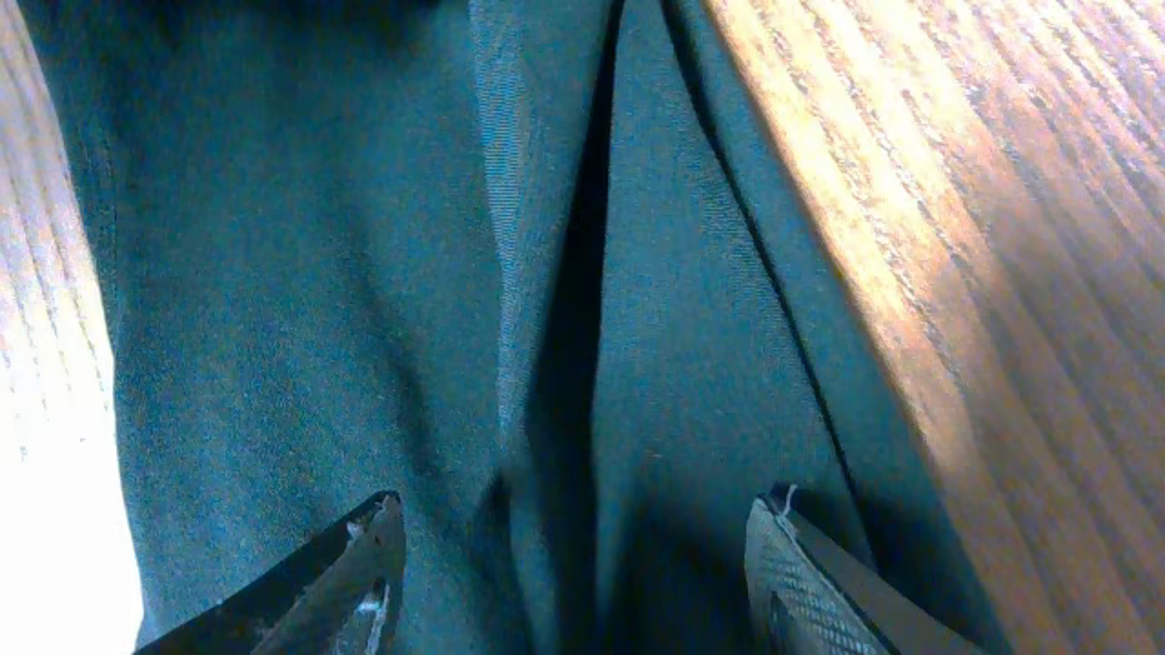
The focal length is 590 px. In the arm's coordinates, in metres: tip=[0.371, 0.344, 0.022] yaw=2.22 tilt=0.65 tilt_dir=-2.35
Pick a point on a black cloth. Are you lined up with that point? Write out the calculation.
Black cloth: pixel (470, 288)
Where the gripper would land if it went straight down: (589, 523)
Offset right in the picture ≈ -0.027 m
Offset up in the picture ≈ 0.049 m
Picture right, in the arm's axes = (cos(yaw), sin(yaw)) = (cos(2.22), sin(2.22)) = (-0.605, 0.797)
Picture up, in the arm's axes = (-sin(yaw), cos(yaw)) = (-0.797, -0.605)
Move = offset right · picture right + offset up · picture up = -0.027 · (-0.605, 0.797) + 0.049 · (-0.797, -0.605) = (-0.023, -0.051) m
Target = tip + move = (0.371, 0.344) + (-0.023, -0.051) = (0.348, 0.293) m
Distance to move = √((-0.023)² + (-0.051)²) = 0.056 m
Lined up (within 0.02 m)? 0.056 ≥ 0.02, so no
